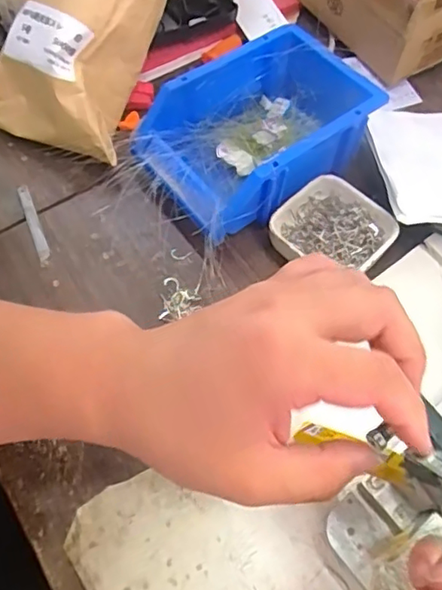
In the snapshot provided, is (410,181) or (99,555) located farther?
(410,181)

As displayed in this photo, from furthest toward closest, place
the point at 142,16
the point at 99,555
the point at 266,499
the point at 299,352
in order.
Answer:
the point at 142,16
the point at 99,555
the point at 266,499
the point at 299,352

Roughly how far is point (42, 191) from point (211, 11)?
0.25 meters

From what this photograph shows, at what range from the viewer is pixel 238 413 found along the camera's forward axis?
0.24 m

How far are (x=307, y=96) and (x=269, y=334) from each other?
354 millimetres

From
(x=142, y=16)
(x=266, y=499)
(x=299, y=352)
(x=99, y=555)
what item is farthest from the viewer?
(x=142, y=16)

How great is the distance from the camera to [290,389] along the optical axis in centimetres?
22.7

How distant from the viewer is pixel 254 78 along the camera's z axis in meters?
0.50

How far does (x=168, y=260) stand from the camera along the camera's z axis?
1.515 ft

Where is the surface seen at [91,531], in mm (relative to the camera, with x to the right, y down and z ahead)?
(-79, 142, 373)

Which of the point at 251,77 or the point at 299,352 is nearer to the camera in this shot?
the point at 299,352

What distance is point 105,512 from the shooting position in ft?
1.24

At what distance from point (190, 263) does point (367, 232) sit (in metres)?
0.14

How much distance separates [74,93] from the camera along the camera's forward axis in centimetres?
45.6

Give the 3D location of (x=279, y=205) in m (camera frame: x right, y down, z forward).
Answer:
(0.047, -0.073, 0.455)

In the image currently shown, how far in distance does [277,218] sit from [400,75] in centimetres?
22.5

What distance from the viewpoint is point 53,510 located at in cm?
37.8

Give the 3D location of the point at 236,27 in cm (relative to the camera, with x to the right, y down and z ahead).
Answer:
(1.7, -28.8, 58.4)

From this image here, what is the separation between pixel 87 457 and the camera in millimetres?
394

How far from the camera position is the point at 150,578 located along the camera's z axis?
1.192ft

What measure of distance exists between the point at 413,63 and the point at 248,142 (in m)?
0.19

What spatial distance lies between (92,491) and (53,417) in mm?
125

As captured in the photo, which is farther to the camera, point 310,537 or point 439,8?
point 439,8
